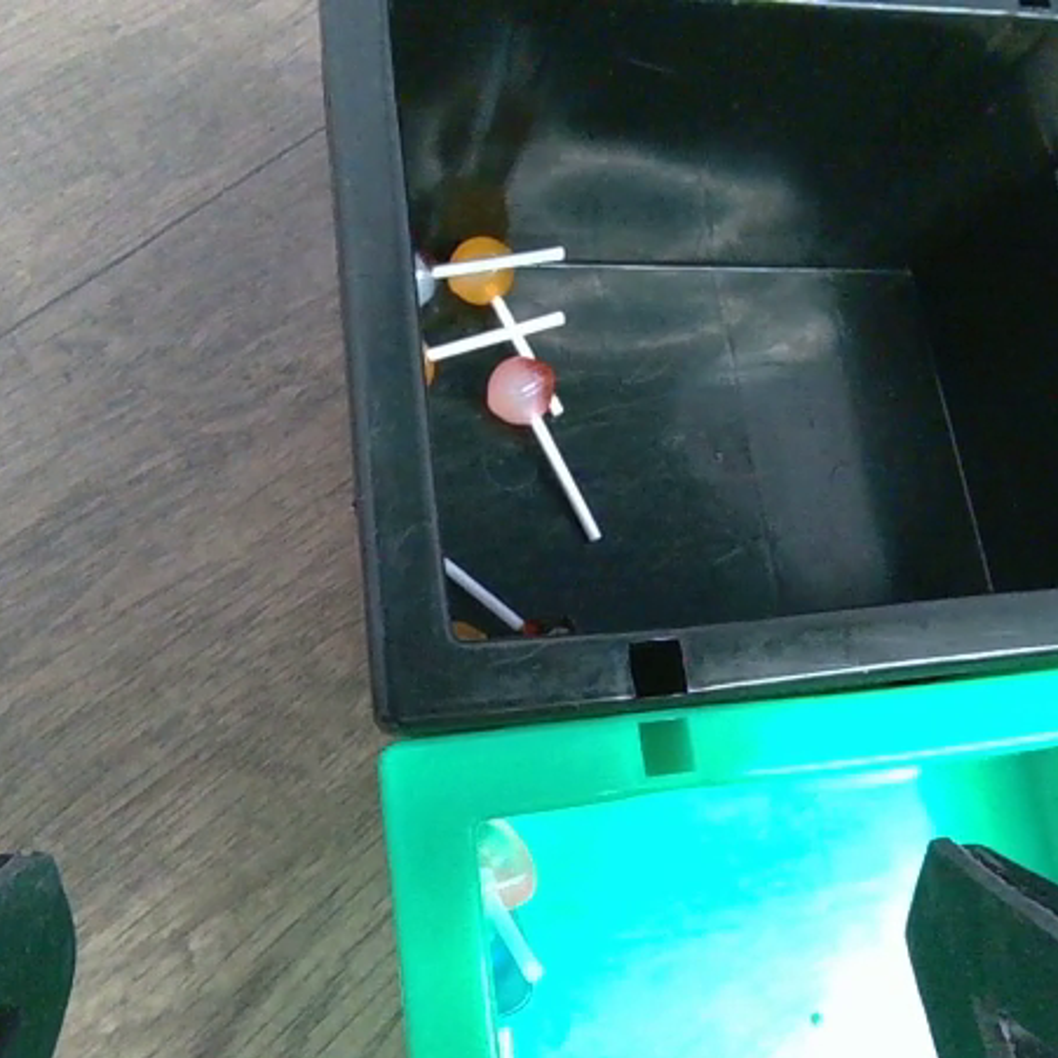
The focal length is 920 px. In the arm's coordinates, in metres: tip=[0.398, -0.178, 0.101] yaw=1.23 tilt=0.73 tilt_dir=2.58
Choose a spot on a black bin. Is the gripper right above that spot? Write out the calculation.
Black bin: at (855, 439)
Spot straight below the gripper: (463, 894)
Gap right in the image ≈ 0.106 m
Gap up in the image ≈ 0.097 m
Image right, in the arm's axes = (cos(yaw), sin(yaw)) = (cos(1.23), sin(1.23)) = (0.334, 0.942)
Image up, in the arm's axes = (-sin(yaw), cos(yaw)) = (-0.942, 0.334)
Move = gap right × image right + gap up × image up = 0.106 × (0.334, 0.942) + 0.097 × (-0.942, 0.334) = (-0.056, 0.132) m
New position = tip + move = (0.398, -0.178) + (-0.056, 0.132) = (0.342, -0.046) m
Length of the move = √((-0.056)² + 0.132²) = 0.143 m
Lined up (within 0.02 m)? 0.143 ≥ 0.02, so no
